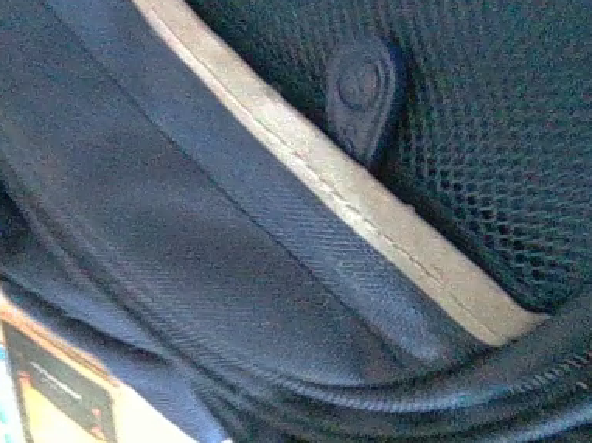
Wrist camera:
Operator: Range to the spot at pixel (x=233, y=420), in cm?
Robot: about 14.9 cm
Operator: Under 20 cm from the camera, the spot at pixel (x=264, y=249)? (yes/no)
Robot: yes
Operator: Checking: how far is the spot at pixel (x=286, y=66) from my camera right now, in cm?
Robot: about 11.0 cm
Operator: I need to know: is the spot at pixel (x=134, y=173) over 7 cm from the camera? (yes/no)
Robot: yes
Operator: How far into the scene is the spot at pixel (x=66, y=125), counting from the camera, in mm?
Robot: about 146 mm
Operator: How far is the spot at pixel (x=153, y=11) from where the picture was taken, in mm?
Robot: about 125 mm
